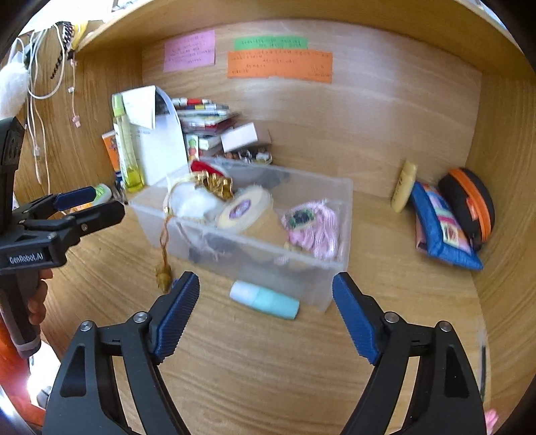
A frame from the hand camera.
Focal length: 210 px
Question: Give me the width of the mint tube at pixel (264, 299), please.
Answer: From the image, the width of the mint tube at pixel (264, 299) is estimated at 0.024 m.

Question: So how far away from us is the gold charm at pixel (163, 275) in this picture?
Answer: The gold charm at pixel (163, 275) is at a depth of 0.210 m.

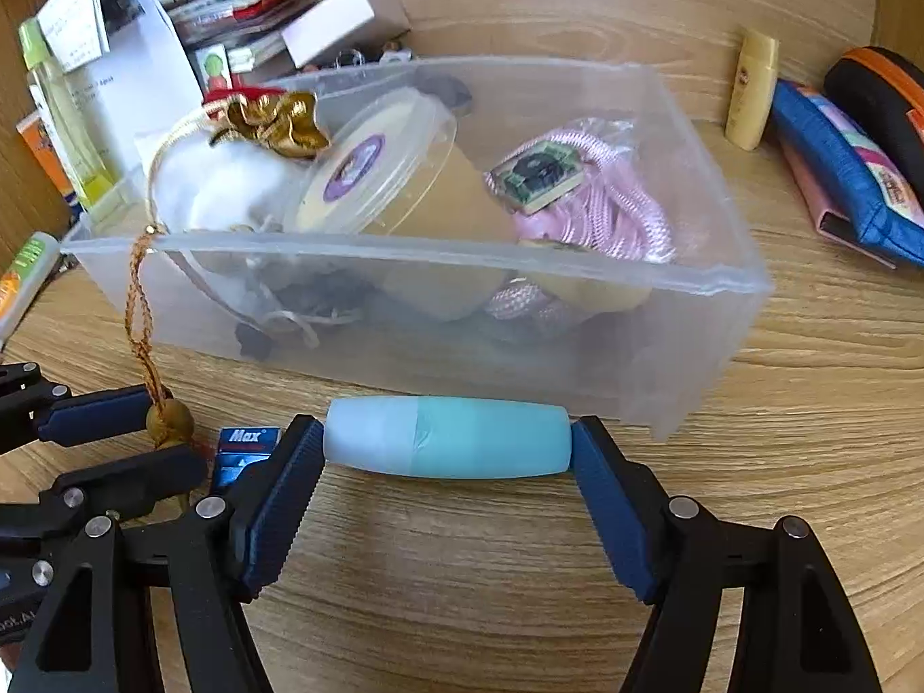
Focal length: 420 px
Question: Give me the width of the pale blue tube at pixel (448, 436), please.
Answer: From the image, the width of the pale blue tube at pixel (448, 436) is estimated at 0.023 m.

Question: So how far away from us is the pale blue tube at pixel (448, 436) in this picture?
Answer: The pale blue tube at pixel (448, 436) is at a depth of 0.111 m.

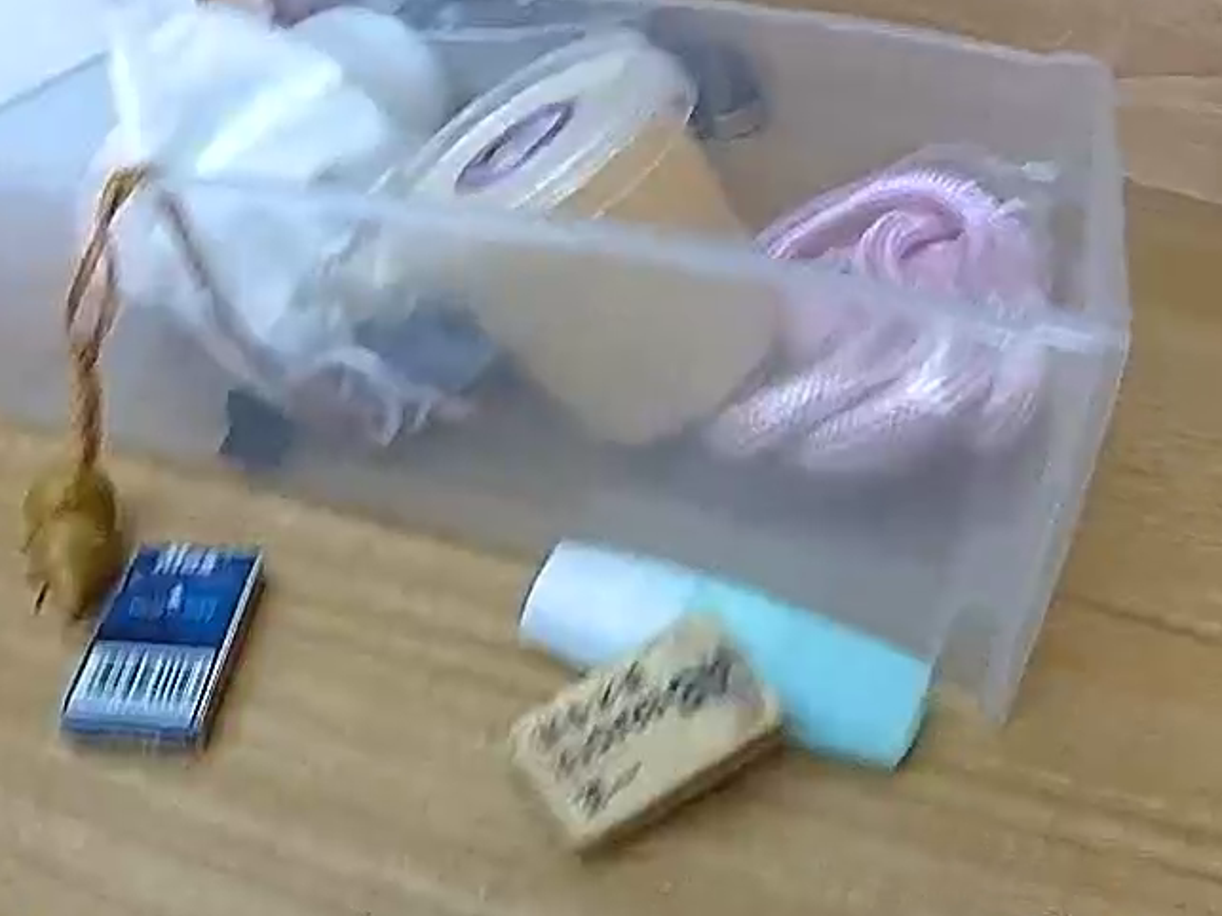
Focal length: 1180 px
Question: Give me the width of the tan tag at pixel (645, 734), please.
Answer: From the image, the width of the tan tag at pixel (645, 734) is estimated at 0.026 m.

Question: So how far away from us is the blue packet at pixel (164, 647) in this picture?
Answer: The blue packet at pixel (164, 647) is at a depth of 0.211 m.

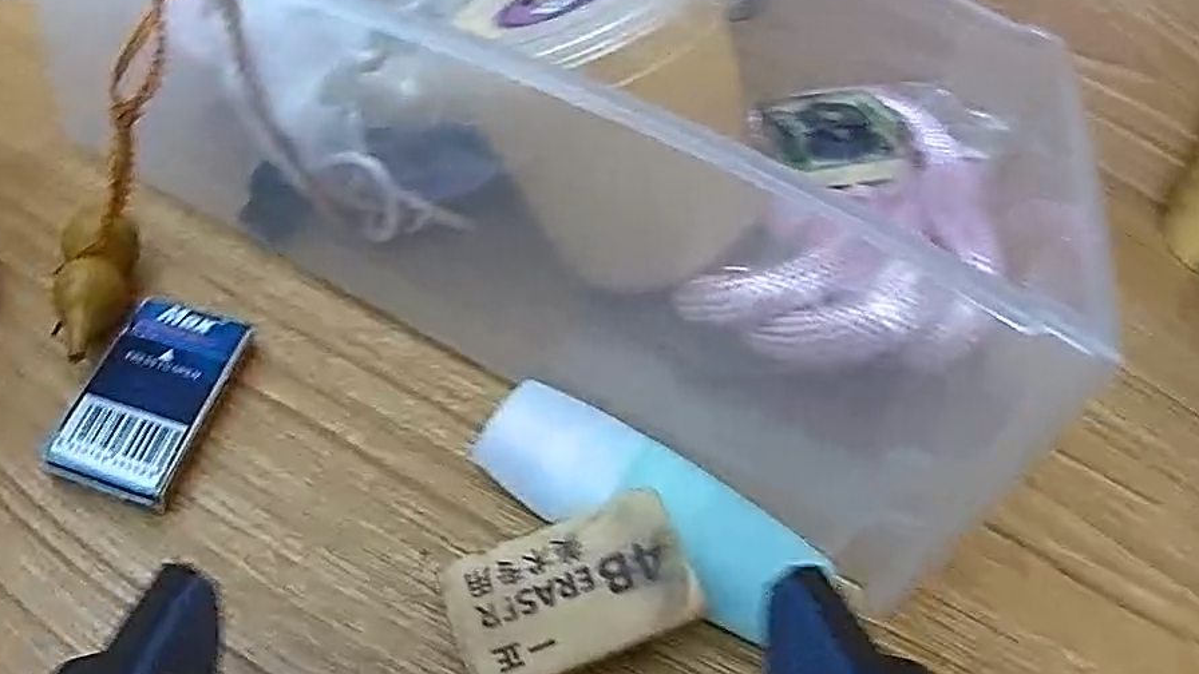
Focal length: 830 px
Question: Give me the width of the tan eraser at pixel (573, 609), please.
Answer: From the image, the width of the tan eraser at pixel (573, 609) is estimated at 0.024 m.

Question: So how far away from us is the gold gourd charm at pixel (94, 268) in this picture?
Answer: The gold gourd charm at pixel (94, 268) is at a depth of 0.166 m.

